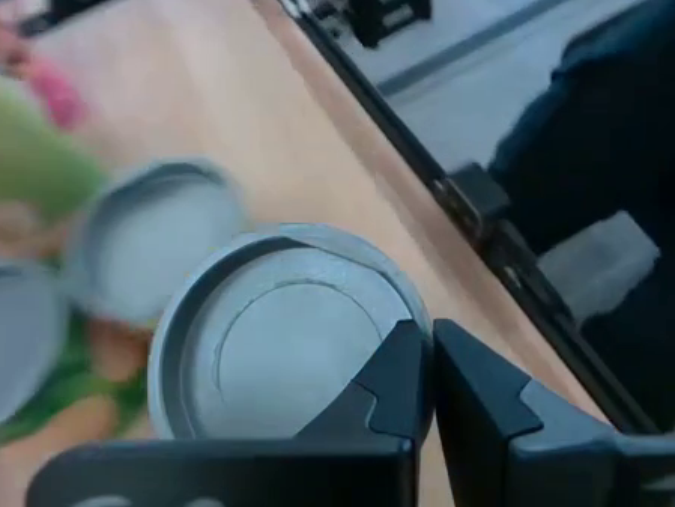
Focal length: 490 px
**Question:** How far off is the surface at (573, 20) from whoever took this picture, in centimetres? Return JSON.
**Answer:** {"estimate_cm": 132.1}

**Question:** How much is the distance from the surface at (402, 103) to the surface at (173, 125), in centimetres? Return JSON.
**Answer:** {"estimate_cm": 112.3}

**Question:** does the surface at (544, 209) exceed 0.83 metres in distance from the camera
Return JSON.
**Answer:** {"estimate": false}

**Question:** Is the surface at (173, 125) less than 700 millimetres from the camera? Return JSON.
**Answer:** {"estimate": true}

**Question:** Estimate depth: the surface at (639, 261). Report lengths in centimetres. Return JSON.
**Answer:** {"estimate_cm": 95.9}

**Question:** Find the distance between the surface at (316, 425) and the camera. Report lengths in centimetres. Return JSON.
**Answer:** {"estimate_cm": 6.2}

